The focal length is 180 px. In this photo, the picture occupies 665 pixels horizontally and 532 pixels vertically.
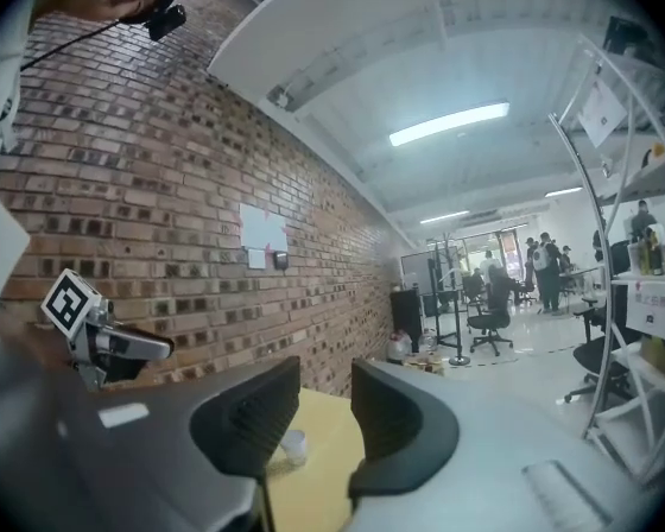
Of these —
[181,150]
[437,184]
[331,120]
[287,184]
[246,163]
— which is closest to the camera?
[181,150]

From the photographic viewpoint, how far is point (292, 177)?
1.14m

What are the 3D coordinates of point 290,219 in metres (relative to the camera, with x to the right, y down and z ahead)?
(-0.255, -0.288, 1.059)

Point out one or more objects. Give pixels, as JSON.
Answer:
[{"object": "cup", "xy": [293, 447]}]

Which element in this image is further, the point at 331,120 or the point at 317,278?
the point at 331,120

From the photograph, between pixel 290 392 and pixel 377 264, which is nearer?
pixel 290 392

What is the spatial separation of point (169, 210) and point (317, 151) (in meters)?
1.44

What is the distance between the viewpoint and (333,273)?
4.486 feet

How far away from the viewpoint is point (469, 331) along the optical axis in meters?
2.69

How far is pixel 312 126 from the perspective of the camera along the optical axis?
1.54m

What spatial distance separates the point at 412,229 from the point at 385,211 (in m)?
1.60

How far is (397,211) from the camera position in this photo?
381.8 centimetres

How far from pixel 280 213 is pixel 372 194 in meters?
2.39

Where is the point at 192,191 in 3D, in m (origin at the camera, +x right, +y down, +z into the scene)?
(-0.550, -0.300, 0.572)

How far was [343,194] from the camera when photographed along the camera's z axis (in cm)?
185.3

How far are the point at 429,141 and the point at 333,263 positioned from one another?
2.20 metres

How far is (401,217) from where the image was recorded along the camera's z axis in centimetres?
427.7

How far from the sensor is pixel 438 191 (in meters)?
3.27
